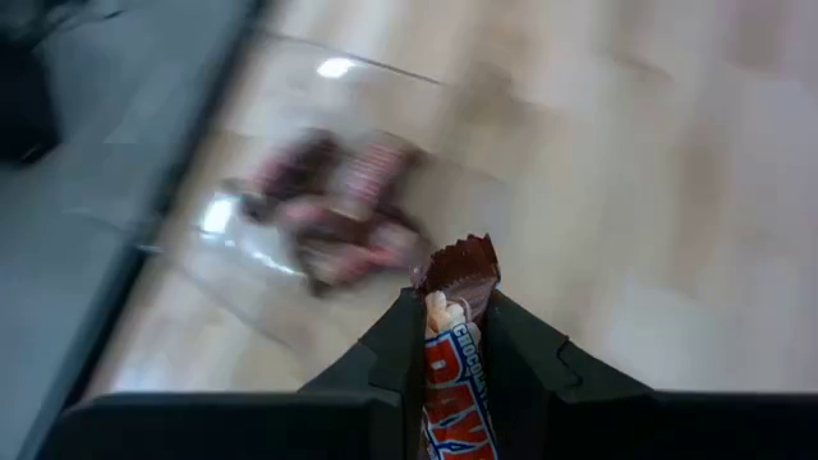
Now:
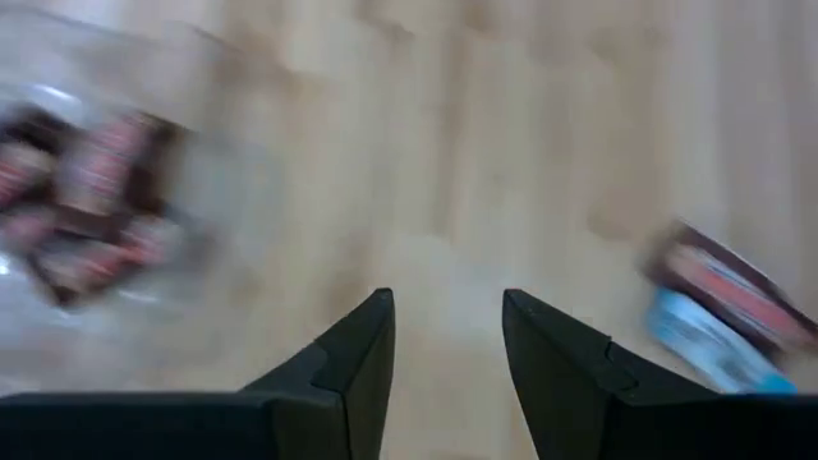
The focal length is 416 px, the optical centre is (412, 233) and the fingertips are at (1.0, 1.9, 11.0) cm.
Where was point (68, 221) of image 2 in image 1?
[333, 224]
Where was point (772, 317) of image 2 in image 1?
out of view
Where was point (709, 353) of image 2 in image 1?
out of view
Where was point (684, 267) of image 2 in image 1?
out of view
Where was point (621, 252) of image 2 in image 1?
out of view
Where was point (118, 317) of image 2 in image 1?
[356, 311]
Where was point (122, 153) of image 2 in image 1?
[379, 171]
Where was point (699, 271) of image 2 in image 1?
out of view
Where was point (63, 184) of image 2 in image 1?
[331, 192]
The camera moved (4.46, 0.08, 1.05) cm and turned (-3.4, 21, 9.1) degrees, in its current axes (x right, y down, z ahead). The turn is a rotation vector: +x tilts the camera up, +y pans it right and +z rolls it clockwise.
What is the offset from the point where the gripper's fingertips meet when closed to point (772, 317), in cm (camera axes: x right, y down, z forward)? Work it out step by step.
Match in image 1: out of view, so can't triangulate
Estimated depth ~ 23.1 cm
Right of the camera ~ 20.3 cm
Down from the camera ~ 4.7 cm
From the fingertips = (right, down, depth) - fingertips = (20.3, 4.7, 23.1) - (1.0, 1.9, 11.0) = (19.3, 2.8, 12.1) cm
Between the fingers? no
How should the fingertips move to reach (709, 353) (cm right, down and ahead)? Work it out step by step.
Match in image 1: out of view, so can't triangulate
Estimated depth ~ 23.1 cm
Right of the camera ~ 16.7 cm
Down from the camera ~ 6.7 cm
From the fingertips = (right, down, depth) - fingertips = (16.7, 6.7, 23.1) - (1.0, 1.9, 11.0) = (15.7, 4.8, 12.1) cm
Between the fingers? no
